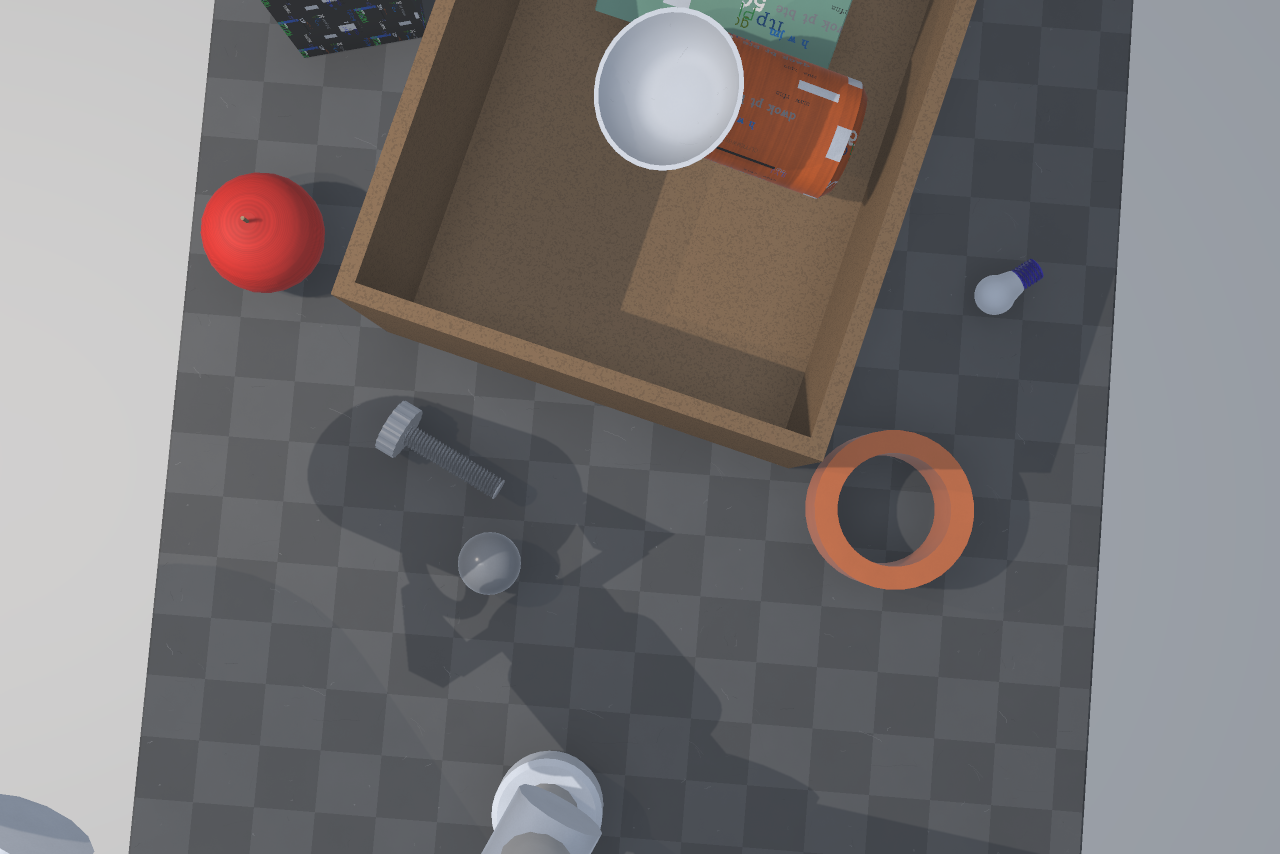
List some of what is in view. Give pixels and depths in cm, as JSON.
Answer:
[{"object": "bowl", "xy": [668, 88], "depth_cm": 79.6}, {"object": "bulb", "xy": [1006, 287], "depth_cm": 89.0}]

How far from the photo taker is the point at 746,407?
0.909m

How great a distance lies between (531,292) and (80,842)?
478 millimetres

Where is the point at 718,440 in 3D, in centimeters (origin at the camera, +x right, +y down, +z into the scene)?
(5.3, 0.9, 86.7)

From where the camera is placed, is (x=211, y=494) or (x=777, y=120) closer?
(x=777, y=120)

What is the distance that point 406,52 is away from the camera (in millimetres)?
926

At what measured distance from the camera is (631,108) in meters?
0.800

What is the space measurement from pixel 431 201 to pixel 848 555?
366 mm

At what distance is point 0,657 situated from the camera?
1642 millimetres

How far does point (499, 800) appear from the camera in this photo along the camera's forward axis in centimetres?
86.2

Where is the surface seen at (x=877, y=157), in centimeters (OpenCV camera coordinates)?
(16.9, -19.1, 91.4)

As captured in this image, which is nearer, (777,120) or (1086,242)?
(777,120)

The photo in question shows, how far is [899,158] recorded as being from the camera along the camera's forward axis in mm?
774

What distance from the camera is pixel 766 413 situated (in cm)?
90.9

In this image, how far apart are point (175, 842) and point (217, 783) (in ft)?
0.162

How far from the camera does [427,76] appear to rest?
29.61 inches

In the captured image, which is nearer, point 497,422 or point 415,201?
point 415,201

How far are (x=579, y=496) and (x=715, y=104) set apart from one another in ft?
0.948
